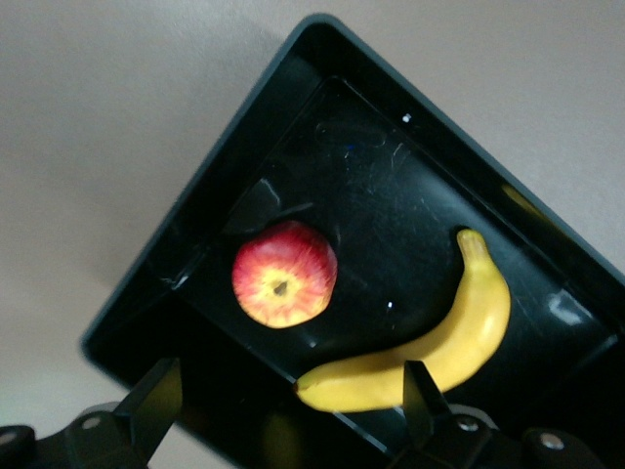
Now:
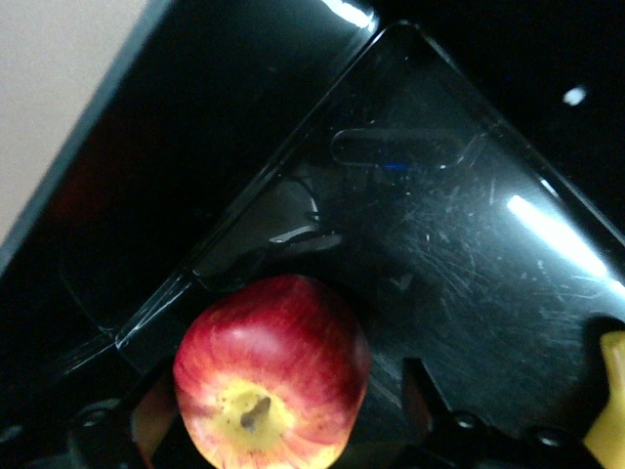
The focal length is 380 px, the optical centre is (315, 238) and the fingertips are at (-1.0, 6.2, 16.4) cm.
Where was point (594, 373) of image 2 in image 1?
[457, 256]
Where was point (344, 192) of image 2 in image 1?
[313, 171]
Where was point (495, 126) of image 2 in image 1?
[392, 129]
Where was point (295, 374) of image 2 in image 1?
[299, 260]
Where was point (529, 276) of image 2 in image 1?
[418, 207]
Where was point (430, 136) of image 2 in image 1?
[366, 130]
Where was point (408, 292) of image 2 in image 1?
[354, 226]
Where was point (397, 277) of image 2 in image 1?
[347, 217]
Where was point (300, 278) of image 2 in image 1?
[293, 221]
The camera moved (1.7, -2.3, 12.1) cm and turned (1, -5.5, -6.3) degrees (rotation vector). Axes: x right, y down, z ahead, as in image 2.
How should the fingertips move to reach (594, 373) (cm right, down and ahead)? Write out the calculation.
Same point in image 1: (457, 256)
Lens distortion: small
Corrected for the turn = (457, 256) rotated by (-1, 5.5, 6.3) degrees = (497, 282)
Shift in x = 497 - 594 = -97 px
Pixels from centre = 497 - 315 = 182 px
Depth = (focal length * move right - pixels from centre * move ahead) / shift = (380 * 1.7 - 182 * 12.1) / (-97) = (646 - 2202.2) / (-97) = -1556.2 / (-97) = 16.0 cm
Right of the camera ~ 11.9 cm
Down from the camera ~ 5.8 cm
Offset = (right, down, depth) - fingertips = (11.9, 5.8, 16.0) - (-1.0, 6.2, 16.4) = (12.9, -0.4, -0.4) cm
Would the fingertips close on that exact spot? no
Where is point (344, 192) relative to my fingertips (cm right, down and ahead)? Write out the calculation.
Same point in image 1: (313, 171)
Lens distortion: small, but the shift is too small to rely on once the turn is undone
Depth by eye ~ 16.4 cm
Right of the camera = (x - centre x) * depth / focal length = (344 - 315) * 16.4 / 380 = 1.3 cm
Down from the camera = (y - centre y) * depth / focal length = (192 - 238) * 16.4 / 380 = -2.0 cm
Offset = (right, down, depth) - fingertips = (1.3, -2.0, 16.4) - (-1.0, 6.2, 16.4) = (2.3, -8.2, 0.0) cm
Would the fingertips close on that exact spot? no
